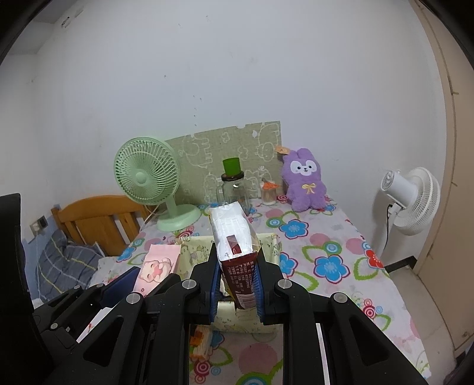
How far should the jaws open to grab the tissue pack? The tissue pack has a width of 0.8 inches.
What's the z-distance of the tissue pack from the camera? From where the picture was taken, the tissue pack is about 4.0 inches away.
